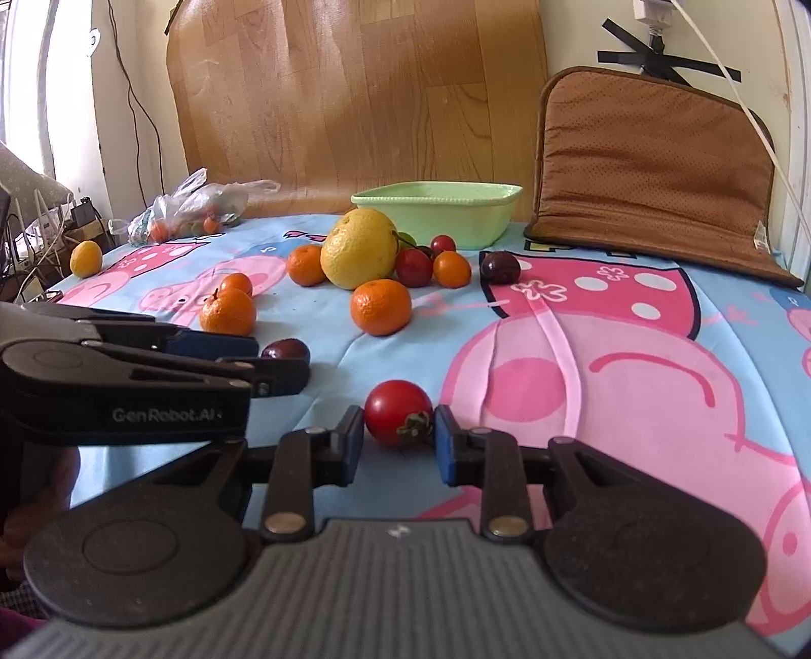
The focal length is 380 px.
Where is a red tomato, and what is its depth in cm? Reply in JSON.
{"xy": [399, 411], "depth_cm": 13.6}
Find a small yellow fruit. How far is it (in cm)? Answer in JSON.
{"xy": [85, 259], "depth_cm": 46.9}
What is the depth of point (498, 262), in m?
0.28
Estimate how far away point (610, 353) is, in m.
0.19
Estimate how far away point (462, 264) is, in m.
0.28
